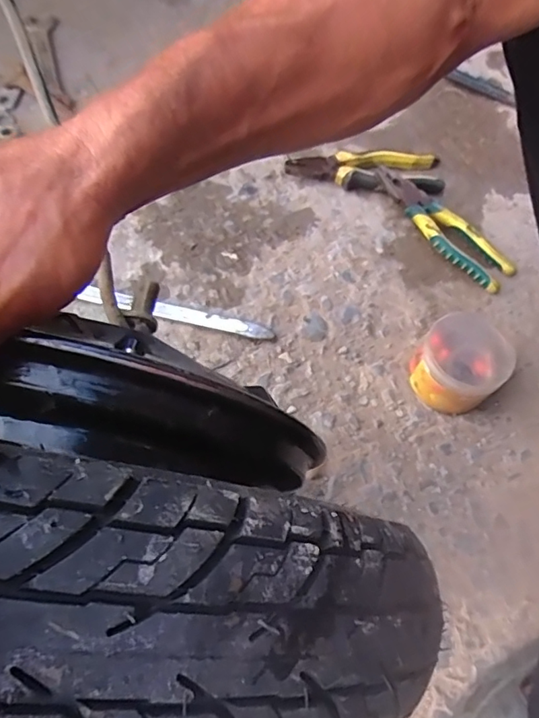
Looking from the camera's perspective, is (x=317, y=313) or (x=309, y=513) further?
(x=317, y=313)

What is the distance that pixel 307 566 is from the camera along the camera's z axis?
144 mm

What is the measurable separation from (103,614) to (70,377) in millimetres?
111

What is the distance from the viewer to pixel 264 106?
246 mm

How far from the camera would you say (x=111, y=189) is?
20.4cm

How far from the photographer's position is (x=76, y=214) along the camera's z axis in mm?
192

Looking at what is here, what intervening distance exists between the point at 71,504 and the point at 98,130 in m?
0.15

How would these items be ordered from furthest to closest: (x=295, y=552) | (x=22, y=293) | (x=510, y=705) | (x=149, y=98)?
(x=510, y=705)
(x=149, y=98)
(x=22, y=293)
(x=295, y=552)

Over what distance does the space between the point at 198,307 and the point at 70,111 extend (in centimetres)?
35.5

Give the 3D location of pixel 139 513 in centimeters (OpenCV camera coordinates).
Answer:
(-3.2, 3.8, 12.6)

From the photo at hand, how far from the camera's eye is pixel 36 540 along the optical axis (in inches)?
4.45

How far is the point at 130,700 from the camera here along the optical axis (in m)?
0.11

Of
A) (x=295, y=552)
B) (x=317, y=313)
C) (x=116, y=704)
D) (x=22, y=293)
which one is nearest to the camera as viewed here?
(x=116, y=704)

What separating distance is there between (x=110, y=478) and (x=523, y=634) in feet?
1.52

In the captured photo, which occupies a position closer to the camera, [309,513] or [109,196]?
[309,513]

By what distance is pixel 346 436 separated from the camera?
521 millimetres

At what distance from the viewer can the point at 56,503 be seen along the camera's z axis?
12.0 cm

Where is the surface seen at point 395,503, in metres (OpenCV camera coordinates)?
(0.120, 0.138, 0.496)

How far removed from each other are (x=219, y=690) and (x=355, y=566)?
5.5cm

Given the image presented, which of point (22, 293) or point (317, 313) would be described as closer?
point (22, 293)

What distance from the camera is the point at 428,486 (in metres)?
0.50

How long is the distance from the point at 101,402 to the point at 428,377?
378mm

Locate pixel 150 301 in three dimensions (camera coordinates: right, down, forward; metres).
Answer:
(-0.080, -0.039, 0.348)
